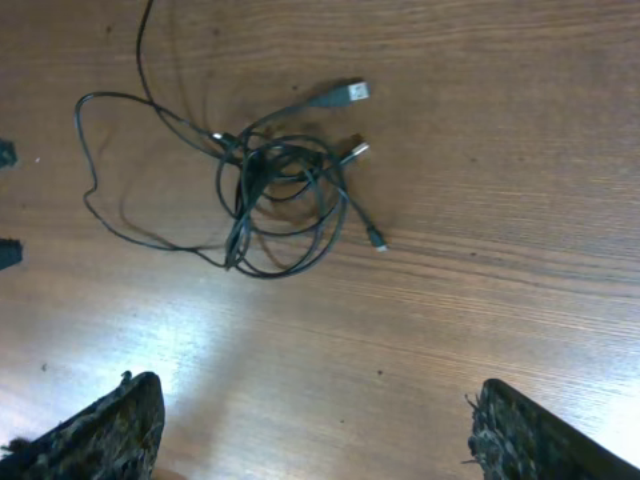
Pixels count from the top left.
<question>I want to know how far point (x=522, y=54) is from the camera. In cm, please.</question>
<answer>around 29.9 centimetres</answer>
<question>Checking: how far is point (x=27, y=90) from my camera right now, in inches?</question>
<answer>around 19.5 inches</answer>
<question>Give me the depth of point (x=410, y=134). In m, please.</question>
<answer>around 0.339 metres</answer>
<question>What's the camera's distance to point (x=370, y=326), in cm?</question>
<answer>around 38.1 centimetres</answer>
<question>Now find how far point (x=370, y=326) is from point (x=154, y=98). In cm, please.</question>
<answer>around 30.5 centimetres</answer>
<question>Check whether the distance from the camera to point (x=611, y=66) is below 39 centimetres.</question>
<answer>yep</answer>
